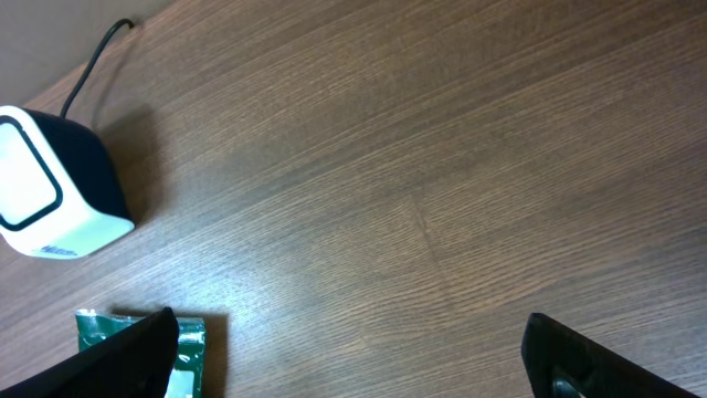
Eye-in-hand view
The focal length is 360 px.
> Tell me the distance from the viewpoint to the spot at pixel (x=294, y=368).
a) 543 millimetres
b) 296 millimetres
b)
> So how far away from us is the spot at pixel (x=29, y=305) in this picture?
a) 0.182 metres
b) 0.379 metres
b)
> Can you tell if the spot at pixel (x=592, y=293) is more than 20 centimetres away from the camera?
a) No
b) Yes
b)
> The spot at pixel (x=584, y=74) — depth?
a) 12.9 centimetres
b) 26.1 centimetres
b)
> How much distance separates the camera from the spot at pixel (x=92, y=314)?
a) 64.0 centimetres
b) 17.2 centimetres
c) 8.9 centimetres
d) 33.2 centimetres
d)
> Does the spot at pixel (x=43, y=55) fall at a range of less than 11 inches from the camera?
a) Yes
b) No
b)
